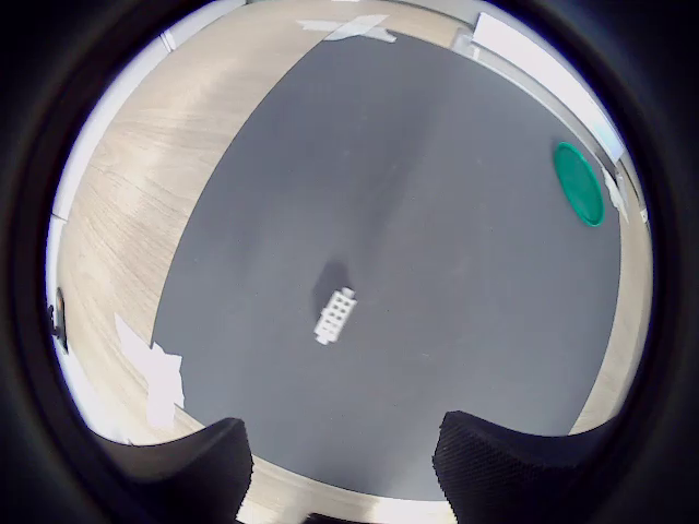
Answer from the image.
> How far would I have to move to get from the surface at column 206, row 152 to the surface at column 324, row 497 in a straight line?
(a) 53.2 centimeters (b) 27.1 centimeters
b
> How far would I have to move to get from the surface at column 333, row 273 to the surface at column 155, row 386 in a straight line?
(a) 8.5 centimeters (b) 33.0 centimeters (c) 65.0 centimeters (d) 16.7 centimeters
d
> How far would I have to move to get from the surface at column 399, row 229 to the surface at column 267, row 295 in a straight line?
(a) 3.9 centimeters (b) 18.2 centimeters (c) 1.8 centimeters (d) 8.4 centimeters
d
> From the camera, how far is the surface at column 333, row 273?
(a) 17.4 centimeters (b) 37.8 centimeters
a
